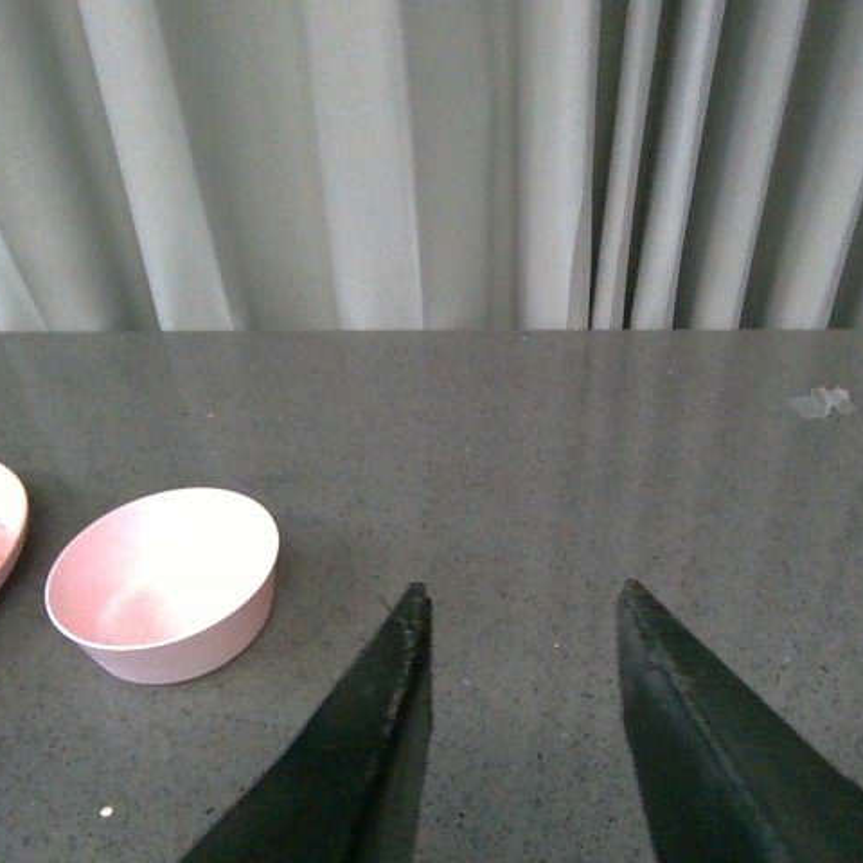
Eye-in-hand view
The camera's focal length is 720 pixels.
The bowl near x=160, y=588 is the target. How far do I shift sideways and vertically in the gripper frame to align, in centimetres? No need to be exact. Left by 19 centimetres and down by 21 centimetres
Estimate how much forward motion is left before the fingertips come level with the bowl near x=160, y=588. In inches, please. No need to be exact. 9 inches
